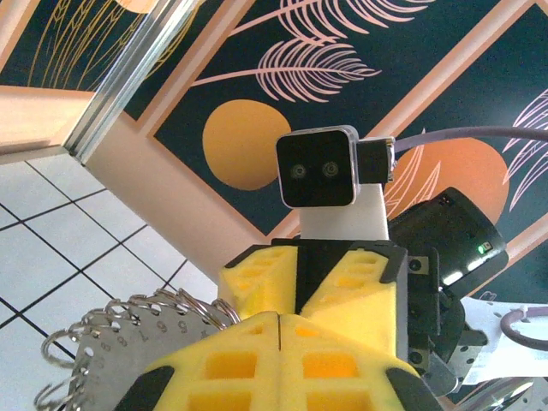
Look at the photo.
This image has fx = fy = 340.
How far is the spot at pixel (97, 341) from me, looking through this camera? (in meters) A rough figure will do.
0.12 meters.

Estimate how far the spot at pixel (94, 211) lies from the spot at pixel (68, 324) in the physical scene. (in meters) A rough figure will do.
0.22 meters.

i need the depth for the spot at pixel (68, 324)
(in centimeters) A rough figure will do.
39 centimeters.

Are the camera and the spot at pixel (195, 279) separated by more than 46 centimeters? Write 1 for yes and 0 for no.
1

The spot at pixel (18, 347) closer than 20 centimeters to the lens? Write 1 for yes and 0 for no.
0

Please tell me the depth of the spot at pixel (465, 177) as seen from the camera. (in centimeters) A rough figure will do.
63 centimeters.

